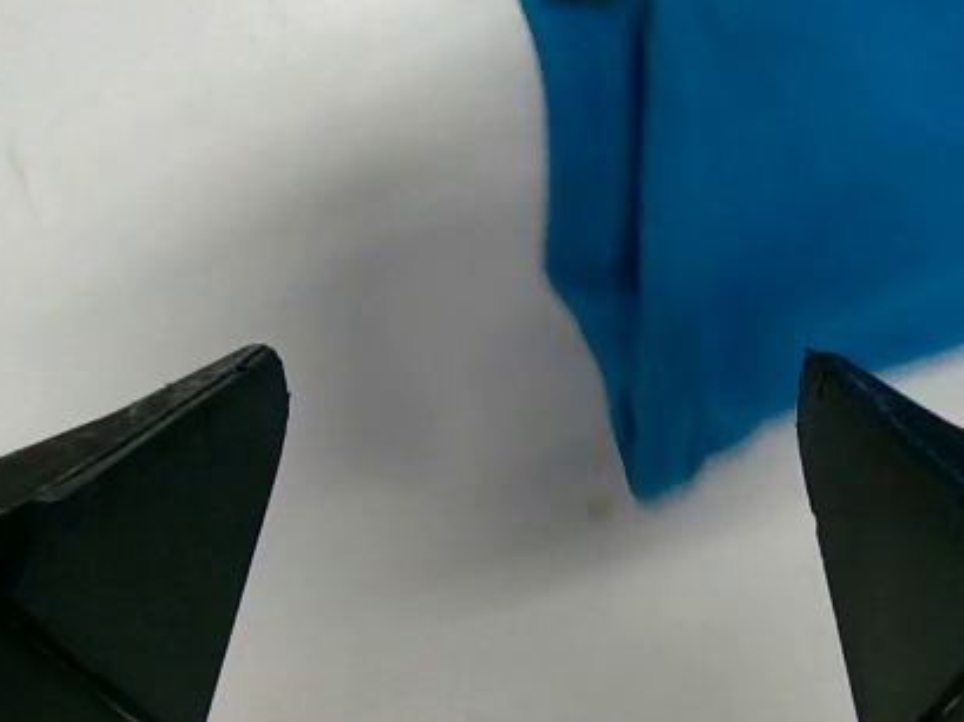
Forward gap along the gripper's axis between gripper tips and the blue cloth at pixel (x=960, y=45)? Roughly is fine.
4 inches ahead.
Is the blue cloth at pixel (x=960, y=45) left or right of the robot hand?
Right for the blue cloth at pixel (x=960, y=45).
